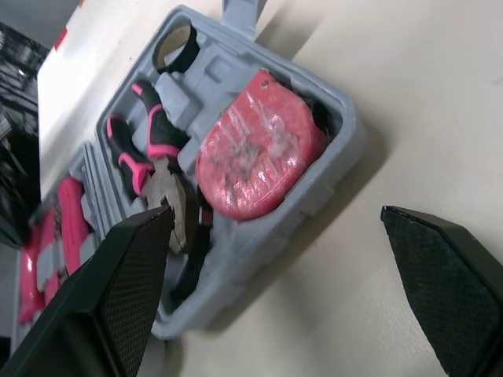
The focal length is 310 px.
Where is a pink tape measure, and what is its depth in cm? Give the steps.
Position in the image: (255, 161)
Edge pixels: (211, 206), (301, 98)
Span in the image = √((301 - 211)² + (206 - 98)²) = 141 px
Actual span ≈ 5.7 cm
Distance = focal length · actual span / span in the image = 310 · 5.7 / 141 = 12.5 cm
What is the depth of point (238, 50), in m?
0.159
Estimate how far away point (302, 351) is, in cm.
10.8
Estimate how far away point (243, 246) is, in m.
0.118
